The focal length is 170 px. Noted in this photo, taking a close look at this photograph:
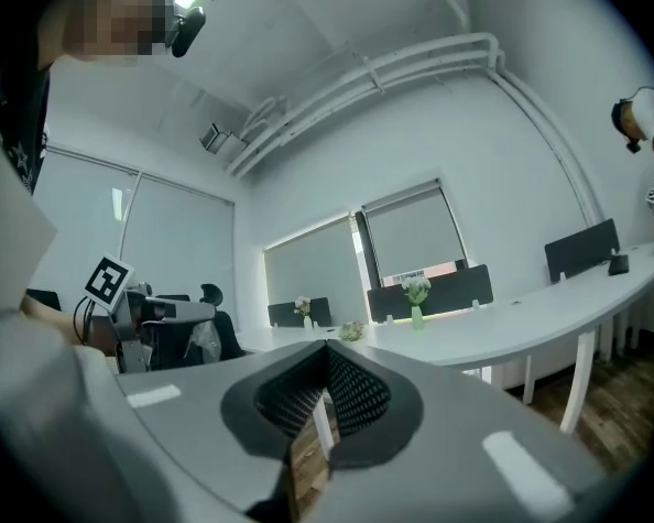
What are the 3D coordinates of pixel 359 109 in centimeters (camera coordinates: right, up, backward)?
(33.5, 162.3, -138.0)

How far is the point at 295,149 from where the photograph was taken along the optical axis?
5.968 ft

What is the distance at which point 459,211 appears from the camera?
90.1cm

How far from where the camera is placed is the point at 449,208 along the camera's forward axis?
108.2cm

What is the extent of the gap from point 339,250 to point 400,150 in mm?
1016

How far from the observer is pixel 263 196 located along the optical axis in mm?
2029

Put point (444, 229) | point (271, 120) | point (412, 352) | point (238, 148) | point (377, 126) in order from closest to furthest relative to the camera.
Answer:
point (412, 352) < point (444, 229) < point (377, 126) < point (271, 120) < point (238, 148)

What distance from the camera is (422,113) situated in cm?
103.7

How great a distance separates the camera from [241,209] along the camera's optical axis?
2006mm

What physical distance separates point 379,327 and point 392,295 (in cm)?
22.6

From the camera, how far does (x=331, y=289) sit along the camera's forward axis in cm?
152.7

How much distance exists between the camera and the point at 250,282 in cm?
189.7

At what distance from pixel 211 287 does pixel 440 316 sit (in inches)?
61.58

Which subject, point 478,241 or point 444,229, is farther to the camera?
point 444,229

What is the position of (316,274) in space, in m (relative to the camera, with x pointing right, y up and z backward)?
(-0.104, -0.130, -1.632)

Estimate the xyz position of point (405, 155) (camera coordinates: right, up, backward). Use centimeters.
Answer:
(62.4, 84.5, -111.3)

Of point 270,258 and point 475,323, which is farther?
point 270,258

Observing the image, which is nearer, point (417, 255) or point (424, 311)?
point (424, 311)

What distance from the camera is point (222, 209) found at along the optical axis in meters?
1.803

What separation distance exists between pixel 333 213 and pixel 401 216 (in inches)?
23.88

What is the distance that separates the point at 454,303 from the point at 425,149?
3.778 ft

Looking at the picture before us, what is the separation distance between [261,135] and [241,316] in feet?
6.543

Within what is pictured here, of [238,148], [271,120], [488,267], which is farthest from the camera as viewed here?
[238,148]
